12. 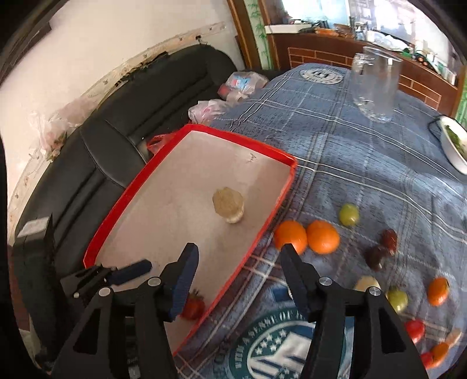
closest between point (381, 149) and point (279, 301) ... Point (279, 301)
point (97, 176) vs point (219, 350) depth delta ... 20.7 in
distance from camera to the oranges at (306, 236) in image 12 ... 6.6 in
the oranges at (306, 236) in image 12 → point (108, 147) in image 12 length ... 35.0 in
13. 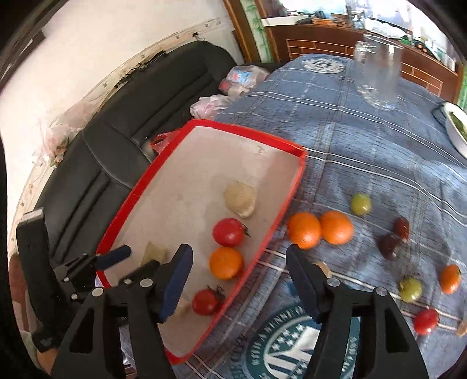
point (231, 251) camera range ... 6.8 in
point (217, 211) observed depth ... 8.8 in
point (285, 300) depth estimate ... 6.1 in
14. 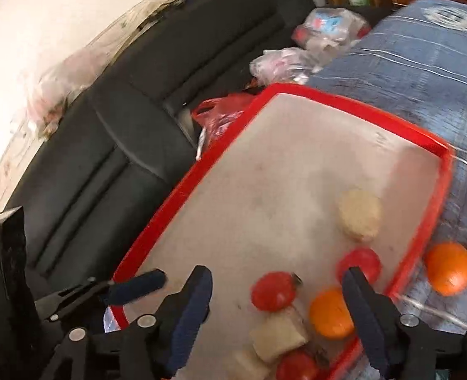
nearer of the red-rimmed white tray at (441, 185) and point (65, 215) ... The red-rimmed white tray at (441, 185)
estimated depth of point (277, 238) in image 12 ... 6.8 in
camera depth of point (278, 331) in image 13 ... 5.4 in
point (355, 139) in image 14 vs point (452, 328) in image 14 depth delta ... 4.6 in
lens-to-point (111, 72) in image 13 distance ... 24.8 in
